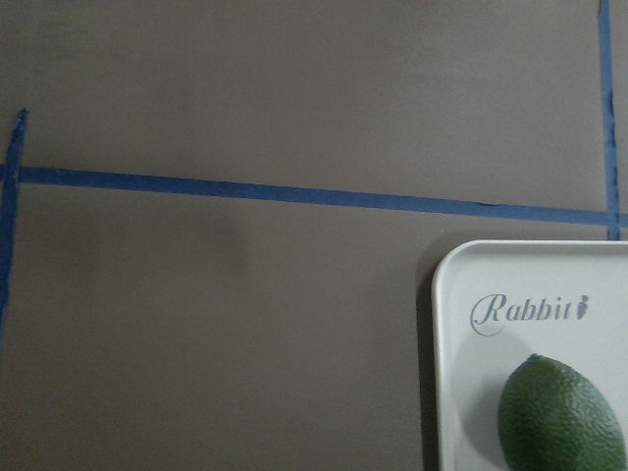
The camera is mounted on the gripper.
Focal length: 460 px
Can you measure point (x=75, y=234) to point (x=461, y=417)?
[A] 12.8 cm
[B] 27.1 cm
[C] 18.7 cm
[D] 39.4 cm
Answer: B
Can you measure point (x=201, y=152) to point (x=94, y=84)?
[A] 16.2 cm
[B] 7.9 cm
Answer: B
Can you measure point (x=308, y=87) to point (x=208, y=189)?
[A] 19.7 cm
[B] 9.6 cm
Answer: B
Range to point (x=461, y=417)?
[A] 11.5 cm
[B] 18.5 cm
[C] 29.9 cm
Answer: C
